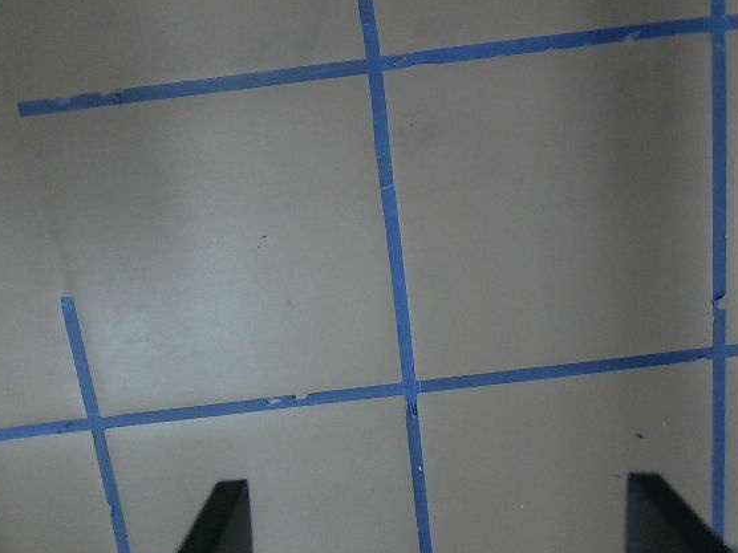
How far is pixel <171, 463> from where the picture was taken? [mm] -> 497 millimeters
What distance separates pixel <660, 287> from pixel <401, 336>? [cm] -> 19.8 centimeters
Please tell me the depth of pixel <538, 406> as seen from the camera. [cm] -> 48.1 centimeters
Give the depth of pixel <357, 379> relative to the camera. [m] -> 0.479 meters
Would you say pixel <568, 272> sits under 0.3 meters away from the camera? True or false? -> false
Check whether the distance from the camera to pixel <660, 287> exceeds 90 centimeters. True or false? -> false
